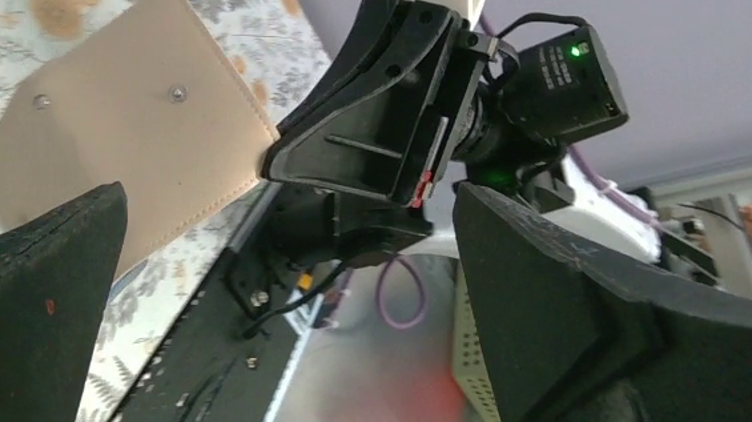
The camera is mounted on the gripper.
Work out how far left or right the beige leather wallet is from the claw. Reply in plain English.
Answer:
Should be 7.0 centimeters to the left.
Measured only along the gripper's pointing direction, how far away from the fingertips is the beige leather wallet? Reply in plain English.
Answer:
Roughly 8.3 centimeters ahead of the tips.
